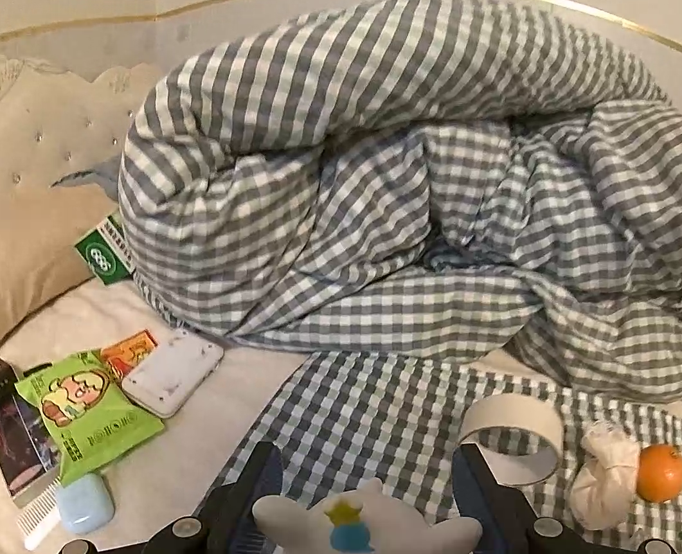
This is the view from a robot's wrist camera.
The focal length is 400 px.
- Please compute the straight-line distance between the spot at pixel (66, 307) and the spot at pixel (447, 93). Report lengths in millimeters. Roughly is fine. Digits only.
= 568
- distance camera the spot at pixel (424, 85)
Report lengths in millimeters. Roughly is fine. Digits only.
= 281
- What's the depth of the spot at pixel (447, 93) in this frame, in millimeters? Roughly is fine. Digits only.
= 294
